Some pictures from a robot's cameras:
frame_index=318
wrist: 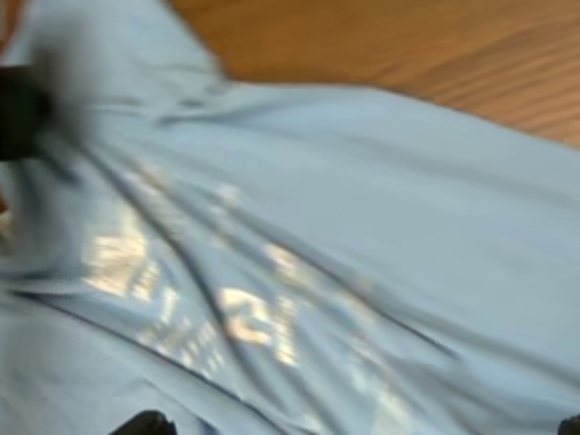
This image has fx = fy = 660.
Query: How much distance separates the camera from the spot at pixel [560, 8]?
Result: Its depth is about 41.1 centimeters.
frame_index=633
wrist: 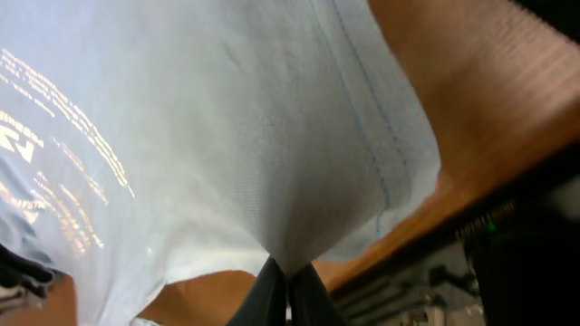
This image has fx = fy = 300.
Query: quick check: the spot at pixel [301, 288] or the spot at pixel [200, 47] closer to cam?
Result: The spot at pixel [301, 288] is nearer.
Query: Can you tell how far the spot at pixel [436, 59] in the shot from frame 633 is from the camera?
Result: Its depth is about 15.7 centimeters.
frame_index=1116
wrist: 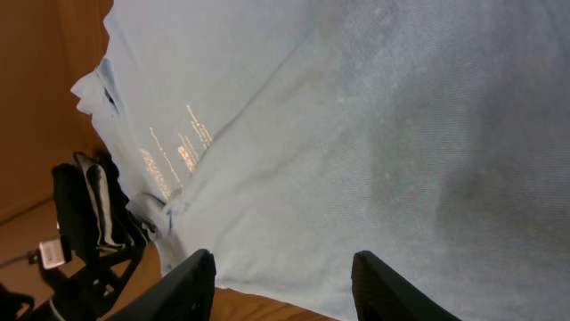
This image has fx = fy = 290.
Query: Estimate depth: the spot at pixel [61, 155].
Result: The depth is 79.2 centimeters.
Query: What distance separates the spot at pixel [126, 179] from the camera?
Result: 59.7 centimeters or so.
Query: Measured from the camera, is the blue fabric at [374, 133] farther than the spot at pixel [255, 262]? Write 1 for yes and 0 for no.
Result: 0
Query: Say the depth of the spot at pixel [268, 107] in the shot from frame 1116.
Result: The camera is 18.5 centimeters from the spot at pixel [268, 107] in the shot from frame 1116.
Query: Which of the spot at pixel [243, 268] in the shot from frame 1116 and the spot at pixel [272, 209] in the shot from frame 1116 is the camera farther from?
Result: The spot at pixel [243, 268] in the shot from frame 1116, I'd say.
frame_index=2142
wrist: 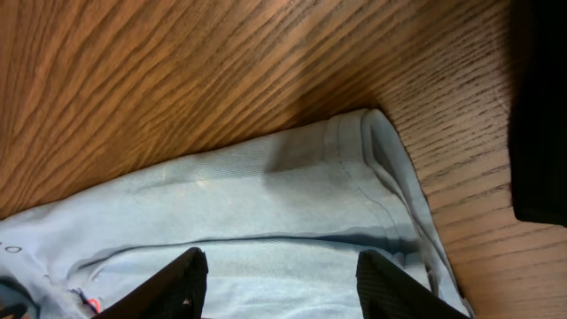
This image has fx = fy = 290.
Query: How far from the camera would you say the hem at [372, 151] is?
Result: Its depth is about 12.5 centimeters.
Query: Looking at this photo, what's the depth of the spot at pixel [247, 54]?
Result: That's 12.1 centimeters.
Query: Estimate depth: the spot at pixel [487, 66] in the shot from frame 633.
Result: The depth is 15.3 centimeters.
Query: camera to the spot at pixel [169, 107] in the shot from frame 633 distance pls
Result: The camera is 22.0 centimeters from the spot at pixel [169, 107] in the shot from frame 633.
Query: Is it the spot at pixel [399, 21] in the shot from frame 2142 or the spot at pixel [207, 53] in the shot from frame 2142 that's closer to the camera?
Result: The spot at pixel [399, 21] in the shot from frame 2142.
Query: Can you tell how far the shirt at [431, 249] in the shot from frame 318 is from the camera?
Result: Around 44.0 centimeters.
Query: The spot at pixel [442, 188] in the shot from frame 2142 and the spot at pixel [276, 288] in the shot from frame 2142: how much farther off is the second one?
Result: 8.4 centimeters more distance.
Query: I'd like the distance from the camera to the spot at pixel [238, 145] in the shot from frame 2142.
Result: The camera is 15.2 centimeters from the spot at pixel [238, 145] in the shot from frame 2142.
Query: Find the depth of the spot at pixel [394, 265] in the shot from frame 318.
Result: It's roughly 45.0 centimeters from the lens.
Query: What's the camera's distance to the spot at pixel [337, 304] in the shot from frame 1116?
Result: That's 21.9 centimeters.
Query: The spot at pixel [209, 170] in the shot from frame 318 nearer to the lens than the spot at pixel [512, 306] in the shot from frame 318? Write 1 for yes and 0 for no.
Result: 0
